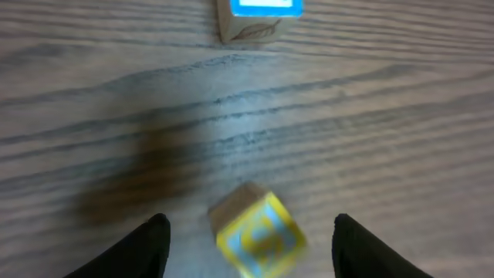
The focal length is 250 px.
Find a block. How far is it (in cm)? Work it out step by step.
Location: (259, 236)
Edges: (225, 256), (287, 212)
Span in pixels = sqrt((287 - 225)^2 + (256 - 212)^2) = 76 px
Real span: about 3.0 cm
Depth = focal length * real span / span in pixels = 250 * 3.0 / 76 = 9.9 cm
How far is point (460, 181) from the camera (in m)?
0.16
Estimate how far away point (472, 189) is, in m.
0.17
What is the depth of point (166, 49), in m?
0.12
